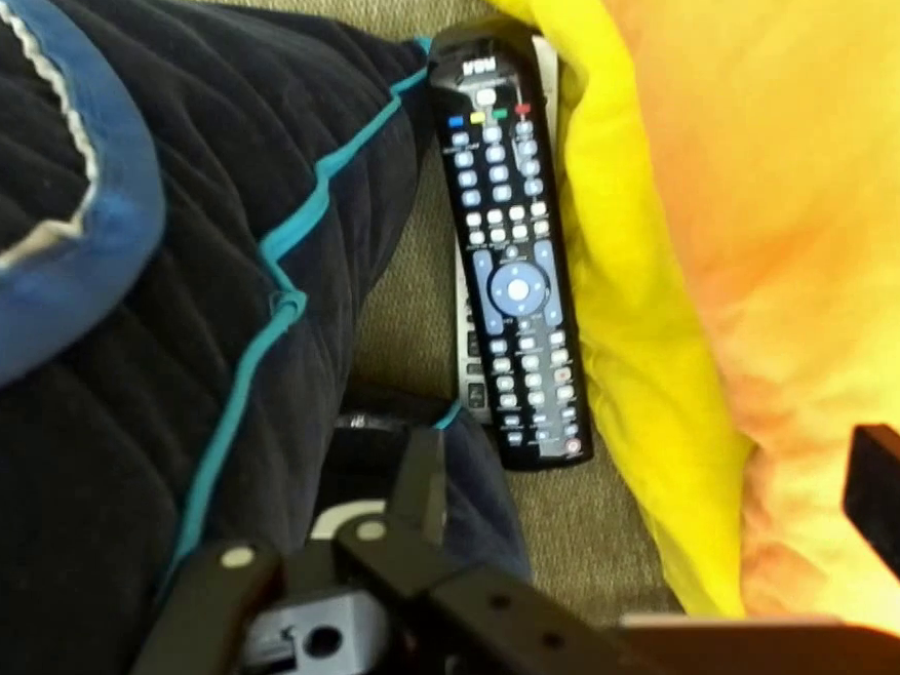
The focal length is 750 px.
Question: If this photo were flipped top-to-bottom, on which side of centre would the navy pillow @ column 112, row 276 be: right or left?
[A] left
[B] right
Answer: A

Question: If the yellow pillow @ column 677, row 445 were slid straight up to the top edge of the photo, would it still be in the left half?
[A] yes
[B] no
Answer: B

